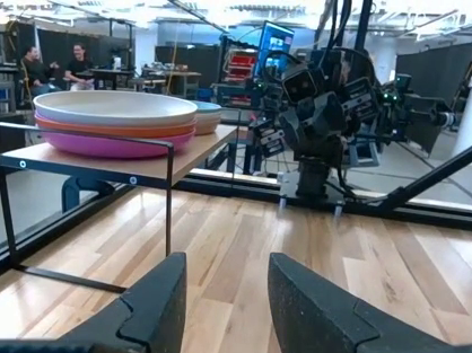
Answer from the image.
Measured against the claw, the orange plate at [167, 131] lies left.
